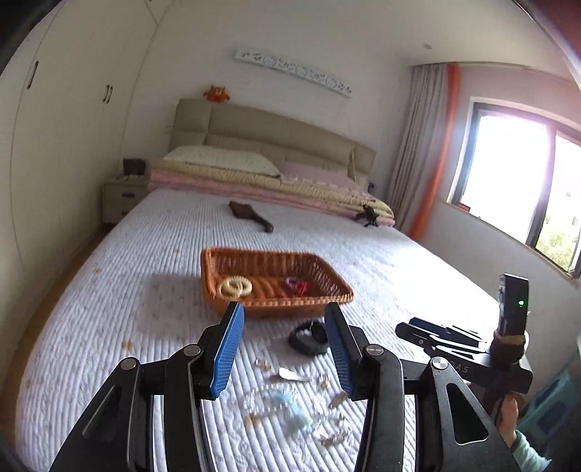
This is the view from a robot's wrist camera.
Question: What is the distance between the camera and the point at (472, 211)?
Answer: 1.54 m

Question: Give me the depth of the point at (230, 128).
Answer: 1.55 m

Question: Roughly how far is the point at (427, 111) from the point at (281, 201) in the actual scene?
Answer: 2.02 m

